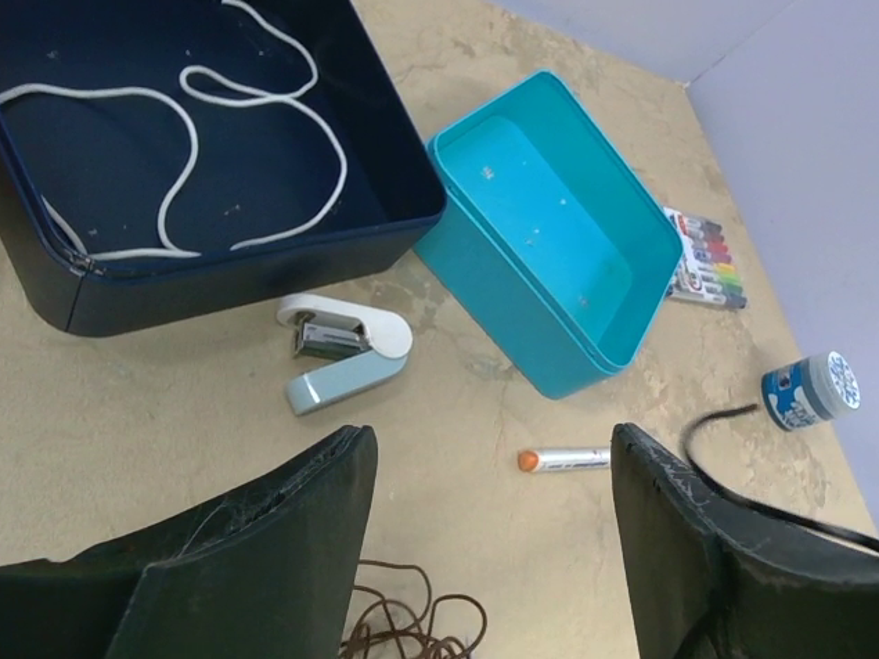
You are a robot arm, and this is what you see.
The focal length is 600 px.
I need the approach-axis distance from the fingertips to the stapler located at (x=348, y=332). 12.1 centimeters
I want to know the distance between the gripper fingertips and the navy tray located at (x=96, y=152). 24.9 centimeters
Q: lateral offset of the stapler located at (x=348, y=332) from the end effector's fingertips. left: 7.9 centimeters
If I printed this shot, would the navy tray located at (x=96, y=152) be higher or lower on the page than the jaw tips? higher
